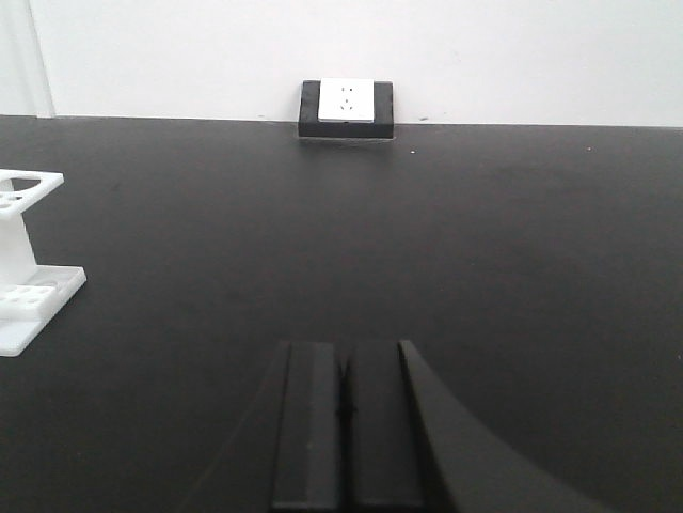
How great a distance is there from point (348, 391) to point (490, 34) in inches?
33.11

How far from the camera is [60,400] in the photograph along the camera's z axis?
32.8 cm

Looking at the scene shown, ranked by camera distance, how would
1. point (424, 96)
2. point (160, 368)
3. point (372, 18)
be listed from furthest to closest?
point (424, 96)
point (372, 18)
point (160, 368)

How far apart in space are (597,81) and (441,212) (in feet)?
1.524

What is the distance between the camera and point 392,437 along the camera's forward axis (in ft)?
0.282

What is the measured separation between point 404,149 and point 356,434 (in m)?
0.712

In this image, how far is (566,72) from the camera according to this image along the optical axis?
850 millimetres

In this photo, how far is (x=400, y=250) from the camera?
1.644 ft

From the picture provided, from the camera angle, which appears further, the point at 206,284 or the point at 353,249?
the point at 353,249

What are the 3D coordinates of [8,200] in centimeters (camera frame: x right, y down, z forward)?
(-23.0, -2.6, 36.1)

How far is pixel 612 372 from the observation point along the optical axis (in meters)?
0.354

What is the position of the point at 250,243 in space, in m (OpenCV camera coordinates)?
(-0.092, 0.004, 0.512)

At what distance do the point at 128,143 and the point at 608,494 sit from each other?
0.732m

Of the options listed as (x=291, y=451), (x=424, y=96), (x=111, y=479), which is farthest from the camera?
(x=424, y=96)

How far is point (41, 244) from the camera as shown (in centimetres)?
50.4

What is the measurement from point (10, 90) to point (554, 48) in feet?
2.937

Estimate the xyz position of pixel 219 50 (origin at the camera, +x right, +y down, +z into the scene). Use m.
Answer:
(-0.202, -0.303, 0.851)

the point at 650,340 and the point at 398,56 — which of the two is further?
the point at 398,56

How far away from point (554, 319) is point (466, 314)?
65 millimetres

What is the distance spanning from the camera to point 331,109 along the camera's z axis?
81.9 cm

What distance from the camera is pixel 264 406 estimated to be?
91 millimetres

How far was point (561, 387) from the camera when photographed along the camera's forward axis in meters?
0.340

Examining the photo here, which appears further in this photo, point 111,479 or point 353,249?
point 353,249
